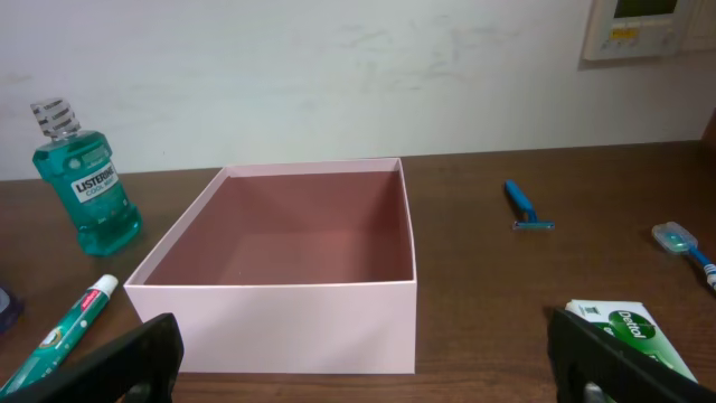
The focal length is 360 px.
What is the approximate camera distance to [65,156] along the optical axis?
37.6 cm

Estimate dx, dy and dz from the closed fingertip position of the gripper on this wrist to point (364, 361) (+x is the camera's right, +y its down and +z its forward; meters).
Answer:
(0.007, 0.081, 0.166)

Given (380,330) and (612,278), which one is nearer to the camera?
(380,330)

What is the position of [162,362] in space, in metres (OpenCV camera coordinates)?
(-0.046, 0.039, 0.086)

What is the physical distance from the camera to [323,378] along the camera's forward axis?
0.886 feet

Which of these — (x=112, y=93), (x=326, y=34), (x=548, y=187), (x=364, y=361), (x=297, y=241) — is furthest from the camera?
(x=112, y=93)

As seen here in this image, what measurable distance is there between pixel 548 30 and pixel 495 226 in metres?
0.318

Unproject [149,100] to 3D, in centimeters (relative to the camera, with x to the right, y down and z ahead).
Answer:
(-33.4, -16.3, 58.7)

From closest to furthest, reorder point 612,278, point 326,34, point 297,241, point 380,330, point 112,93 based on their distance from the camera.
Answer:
point 380,330 → point 612,278 → point 297,241 → point 326,34 → point 112,93

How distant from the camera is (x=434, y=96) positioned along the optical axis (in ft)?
1.890

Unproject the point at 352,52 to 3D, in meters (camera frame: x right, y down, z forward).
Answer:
(-0.003, -0.223, 0.544)

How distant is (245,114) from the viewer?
1.960ft

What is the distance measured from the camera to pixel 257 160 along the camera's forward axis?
25.15 inches

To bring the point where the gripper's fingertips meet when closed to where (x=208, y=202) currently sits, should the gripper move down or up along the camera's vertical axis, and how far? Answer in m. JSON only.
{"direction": "up", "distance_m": 0.033}

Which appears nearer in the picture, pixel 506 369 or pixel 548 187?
pixel 506 369

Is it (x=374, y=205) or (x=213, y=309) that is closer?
(x=213, y=309)

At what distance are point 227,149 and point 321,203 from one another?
294 millimetres

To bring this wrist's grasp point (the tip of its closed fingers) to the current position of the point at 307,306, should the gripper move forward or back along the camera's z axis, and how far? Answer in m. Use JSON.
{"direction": "forward", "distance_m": 0.138}

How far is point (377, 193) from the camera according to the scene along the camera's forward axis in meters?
0.404

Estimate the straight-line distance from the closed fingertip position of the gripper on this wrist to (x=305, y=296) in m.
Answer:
0.138

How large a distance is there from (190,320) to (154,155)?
0.483 m

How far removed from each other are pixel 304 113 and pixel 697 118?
2.098 feet

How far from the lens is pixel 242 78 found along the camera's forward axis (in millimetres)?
568

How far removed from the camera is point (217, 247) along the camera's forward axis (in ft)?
1.230

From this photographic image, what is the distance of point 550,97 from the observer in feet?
1.879

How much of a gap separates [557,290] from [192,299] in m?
0.308

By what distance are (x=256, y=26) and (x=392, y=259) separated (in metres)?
0.393
